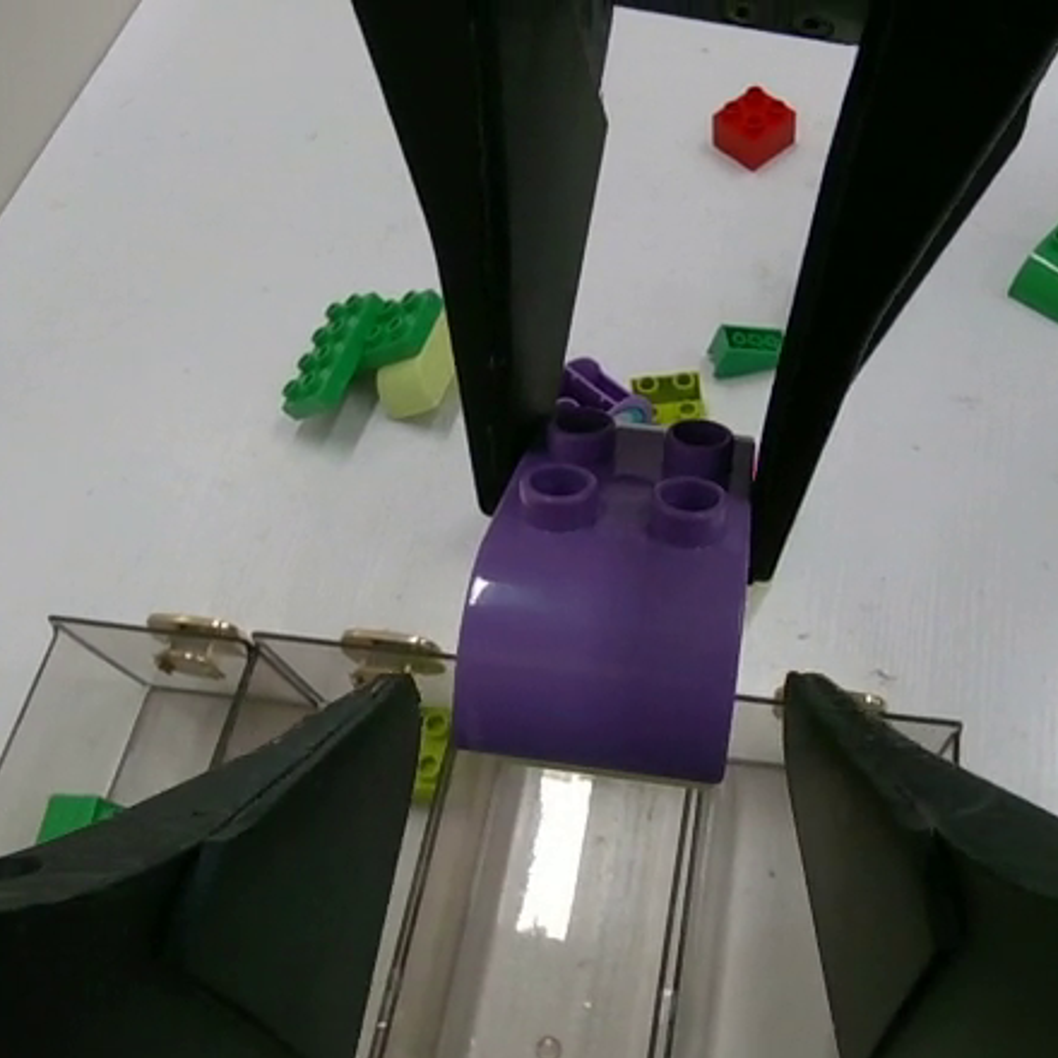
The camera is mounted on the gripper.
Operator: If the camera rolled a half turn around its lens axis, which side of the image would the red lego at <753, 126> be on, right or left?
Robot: left
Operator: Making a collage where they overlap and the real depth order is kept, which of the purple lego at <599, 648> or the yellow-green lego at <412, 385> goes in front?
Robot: the purple lego
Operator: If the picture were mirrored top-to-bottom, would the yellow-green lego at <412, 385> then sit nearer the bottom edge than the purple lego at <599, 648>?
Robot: yes
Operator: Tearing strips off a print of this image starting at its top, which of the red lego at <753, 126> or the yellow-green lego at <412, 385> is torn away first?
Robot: the red lego
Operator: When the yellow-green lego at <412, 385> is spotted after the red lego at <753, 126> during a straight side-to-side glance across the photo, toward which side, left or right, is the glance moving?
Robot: left
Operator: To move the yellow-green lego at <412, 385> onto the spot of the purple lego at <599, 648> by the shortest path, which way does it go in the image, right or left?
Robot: right
